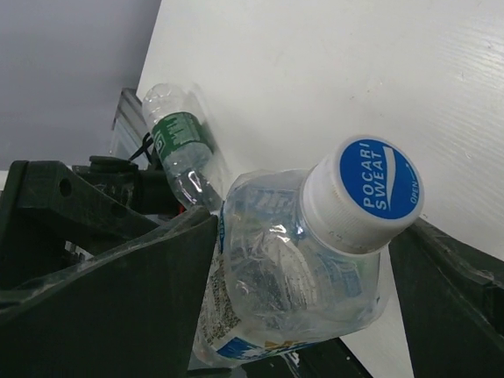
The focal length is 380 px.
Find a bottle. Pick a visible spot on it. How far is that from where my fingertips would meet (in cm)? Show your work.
Where the fingertips would meet: pixel (301, 212), depth ≈ 14.9 cm
Bottle: pixel (311, 222), depth ≈ 10.6 cm
Forward = object depth − fingertip depth = 10.6 − 14.9 = -4.3 cm
Right of the fingertips ≈ 0.4 cm
Down from the fingertips ≈ -0.2 cm
Total distance = √(forward² + right² + down²) = √((-4.3)² + 0.4² + (-0.2)²) = 4.3 cm
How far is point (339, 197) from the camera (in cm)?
9.7
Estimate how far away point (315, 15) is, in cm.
38.3
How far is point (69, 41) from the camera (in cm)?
61.1
